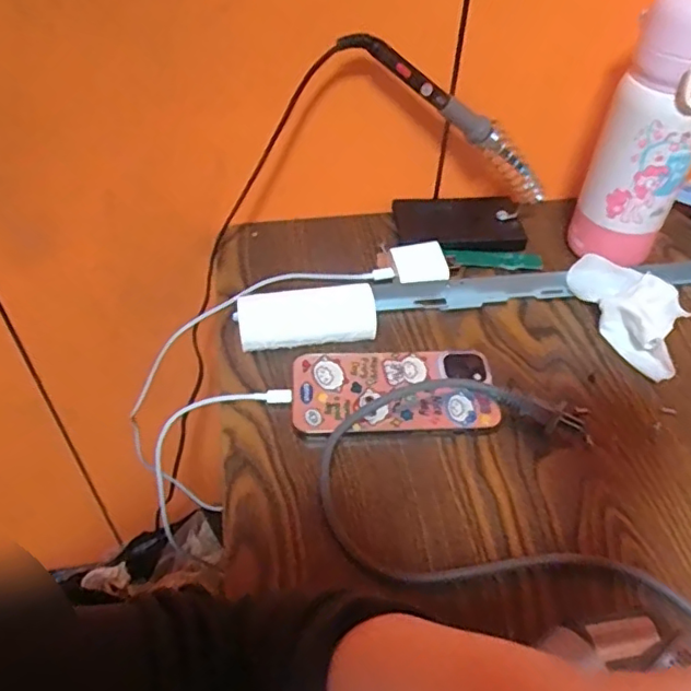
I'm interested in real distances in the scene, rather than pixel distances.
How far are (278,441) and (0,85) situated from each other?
28.0 centimetres

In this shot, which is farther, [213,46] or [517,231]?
[517,231]

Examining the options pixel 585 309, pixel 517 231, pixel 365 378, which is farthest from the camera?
pixel 517 231

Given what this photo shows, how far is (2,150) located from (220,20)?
19.2 cm

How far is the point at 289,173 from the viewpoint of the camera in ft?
1.863

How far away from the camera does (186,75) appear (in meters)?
0.497

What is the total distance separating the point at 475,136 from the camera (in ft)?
1.670

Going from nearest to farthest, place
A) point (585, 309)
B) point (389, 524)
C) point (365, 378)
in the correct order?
point (389, 524)
point (365, 378)
point (585, 309)

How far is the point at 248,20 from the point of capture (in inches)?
18.63

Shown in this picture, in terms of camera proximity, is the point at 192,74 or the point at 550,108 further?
the point at 550,108

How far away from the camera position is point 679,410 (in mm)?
450

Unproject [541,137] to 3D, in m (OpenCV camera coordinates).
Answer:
(0.179, -0.190, 0.571)

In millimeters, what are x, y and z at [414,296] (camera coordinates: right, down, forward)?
(58, -41, 523)

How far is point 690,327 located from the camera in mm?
509

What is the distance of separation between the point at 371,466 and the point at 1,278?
0.487 m

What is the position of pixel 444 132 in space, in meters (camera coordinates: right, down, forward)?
(0.088, -0.190, 0.560)

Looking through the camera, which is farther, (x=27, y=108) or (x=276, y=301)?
(x=276, y=301)

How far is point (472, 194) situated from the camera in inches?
23.88

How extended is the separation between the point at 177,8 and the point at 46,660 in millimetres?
420

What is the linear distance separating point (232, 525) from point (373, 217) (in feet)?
1.130

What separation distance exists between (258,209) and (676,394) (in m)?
0.387

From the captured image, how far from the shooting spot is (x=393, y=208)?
0.613m

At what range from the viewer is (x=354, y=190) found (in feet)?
1.958
